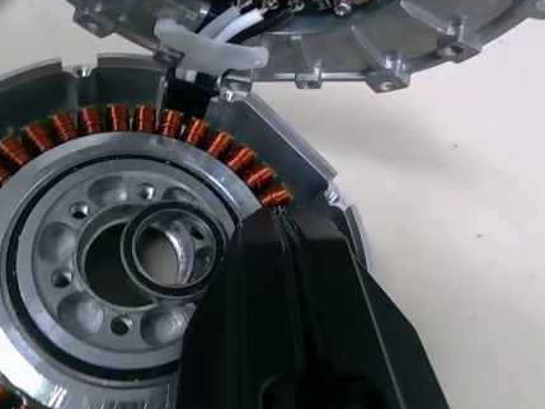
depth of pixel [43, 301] 9.2 centimetres
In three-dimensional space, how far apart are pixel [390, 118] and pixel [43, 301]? 11.4 centimetres
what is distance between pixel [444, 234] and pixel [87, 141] 9.9 centimetres
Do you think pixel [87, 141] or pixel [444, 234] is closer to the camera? Pixel [87, 141]
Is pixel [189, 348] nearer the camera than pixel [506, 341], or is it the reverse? Pixel [189, 348]
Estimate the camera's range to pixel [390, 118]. 15.9 centimetres
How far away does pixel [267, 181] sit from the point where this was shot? 11.5 centimetres
